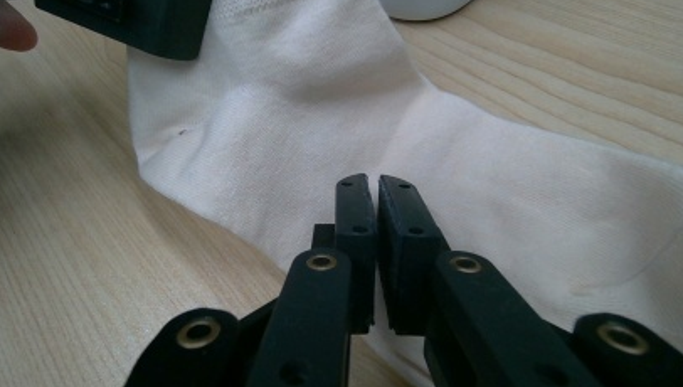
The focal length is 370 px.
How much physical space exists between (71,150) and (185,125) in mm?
86

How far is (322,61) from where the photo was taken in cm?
10.0

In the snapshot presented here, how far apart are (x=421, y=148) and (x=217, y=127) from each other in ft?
0.20

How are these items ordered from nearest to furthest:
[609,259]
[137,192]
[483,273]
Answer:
[483,273], [609,259], [137,192]

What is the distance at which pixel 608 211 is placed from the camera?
0.10 m

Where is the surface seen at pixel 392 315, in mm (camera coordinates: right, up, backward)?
(11, -26, -76)

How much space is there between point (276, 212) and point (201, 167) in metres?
0.03

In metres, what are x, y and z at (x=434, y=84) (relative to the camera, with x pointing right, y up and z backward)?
(0.038, 0.044, -0.149)

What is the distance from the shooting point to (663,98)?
0.13 meters

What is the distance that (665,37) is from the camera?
144 mm

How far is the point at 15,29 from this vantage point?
0.399ft

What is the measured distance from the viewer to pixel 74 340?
114 mm

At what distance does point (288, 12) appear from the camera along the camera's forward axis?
0.09 meters

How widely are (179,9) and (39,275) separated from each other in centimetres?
10.6

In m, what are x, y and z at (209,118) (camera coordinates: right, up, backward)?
(-0.040, 0.022, -0.110)

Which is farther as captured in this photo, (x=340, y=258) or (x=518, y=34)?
(x=518, y=34)

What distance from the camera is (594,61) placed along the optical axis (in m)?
0.14

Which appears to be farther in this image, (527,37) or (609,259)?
(527,37)

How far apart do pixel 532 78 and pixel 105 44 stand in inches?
8.53

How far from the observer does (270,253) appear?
102 millimetres

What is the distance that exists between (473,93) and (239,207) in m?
0.10

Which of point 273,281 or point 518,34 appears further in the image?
point 518,34

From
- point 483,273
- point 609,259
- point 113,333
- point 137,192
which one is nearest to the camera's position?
point 483,273
